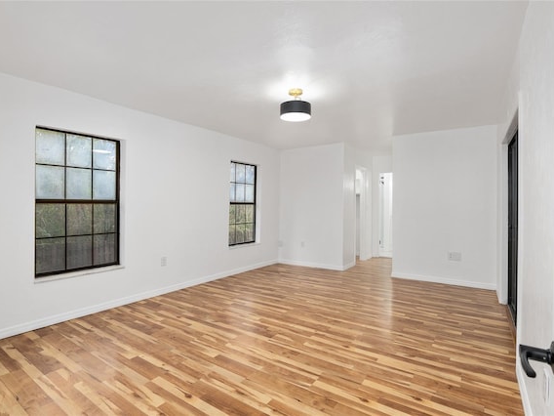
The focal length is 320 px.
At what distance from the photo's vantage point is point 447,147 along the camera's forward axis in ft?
17.3

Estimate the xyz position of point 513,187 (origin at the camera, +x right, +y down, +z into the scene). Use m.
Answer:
(2.71, -0.24, 3.65)

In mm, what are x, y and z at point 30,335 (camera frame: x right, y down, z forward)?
(-2425, 1253, 3154)

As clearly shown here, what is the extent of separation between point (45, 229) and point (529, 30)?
464cm

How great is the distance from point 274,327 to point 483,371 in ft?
6.06

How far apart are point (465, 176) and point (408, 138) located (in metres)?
1.13

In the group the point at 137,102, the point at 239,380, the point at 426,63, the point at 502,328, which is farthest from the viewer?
the point at 137,102

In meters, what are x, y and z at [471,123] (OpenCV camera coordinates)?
(2.94, -1.28, 4.82)

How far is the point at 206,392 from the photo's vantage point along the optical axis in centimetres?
220

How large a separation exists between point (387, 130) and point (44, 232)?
4.96 m

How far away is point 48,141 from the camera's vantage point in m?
3.58

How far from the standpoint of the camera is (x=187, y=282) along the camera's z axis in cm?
501

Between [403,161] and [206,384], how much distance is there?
4.83 metres

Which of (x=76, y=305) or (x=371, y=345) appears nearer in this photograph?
(x=371, y=345)

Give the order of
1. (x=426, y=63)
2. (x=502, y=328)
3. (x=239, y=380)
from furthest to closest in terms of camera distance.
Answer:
(x=502, y=328)
(x=426, y=63)
(x=239, y=380)

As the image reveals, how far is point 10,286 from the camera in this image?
3154 mm

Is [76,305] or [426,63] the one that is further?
[76,305]

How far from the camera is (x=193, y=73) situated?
3.10 m

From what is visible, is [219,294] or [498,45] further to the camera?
[219,294]

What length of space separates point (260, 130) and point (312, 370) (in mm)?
3885

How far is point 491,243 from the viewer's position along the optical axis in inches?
195

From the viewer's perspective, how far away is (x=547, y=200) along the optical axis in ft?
4.95

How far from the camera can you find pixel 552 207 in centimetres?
140
